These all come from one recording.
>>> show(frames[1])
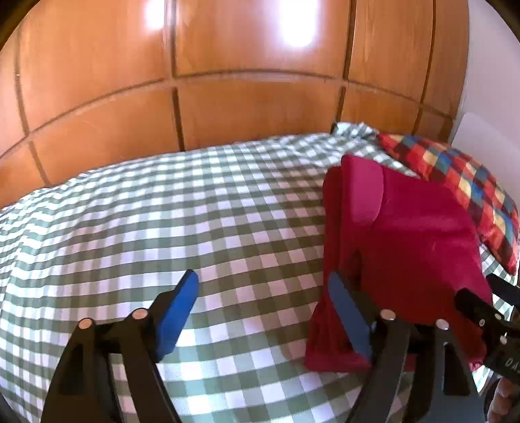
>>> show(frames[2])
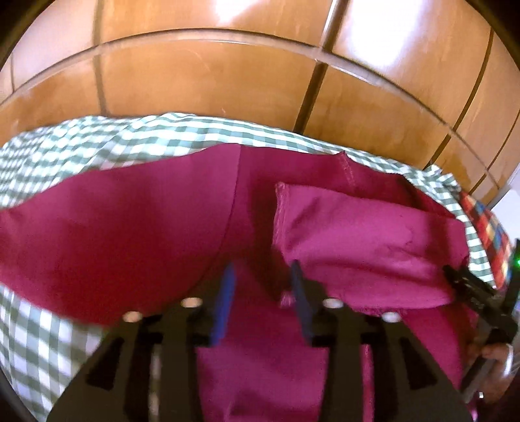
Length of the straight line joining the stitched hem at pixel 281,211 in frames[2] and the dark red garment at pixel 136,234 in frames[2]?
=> 113 mm
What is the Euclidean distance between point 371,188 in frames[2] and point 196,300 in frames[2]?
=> 243 mm
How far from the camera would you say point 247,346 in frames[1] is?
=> 138 mm
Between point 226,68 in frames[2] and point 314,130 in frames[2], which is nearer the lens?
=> point 226,68 in frames[2]
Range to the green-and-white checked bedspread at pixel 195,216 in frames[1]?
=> 237 mm
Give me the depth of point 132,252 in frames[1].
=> 193 mm
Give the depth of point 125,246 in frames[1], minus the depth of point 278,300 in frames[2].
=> 72 mm
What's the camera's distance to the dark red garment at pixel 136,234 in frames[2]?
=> 131 mm
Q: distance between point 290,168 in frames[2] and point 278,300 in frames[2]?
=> 135 mm
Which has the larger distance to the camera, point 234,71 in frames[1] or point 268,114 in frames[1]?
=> point 268,114 in frames[1]
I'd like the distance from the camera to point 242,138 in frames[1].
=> 450 mm
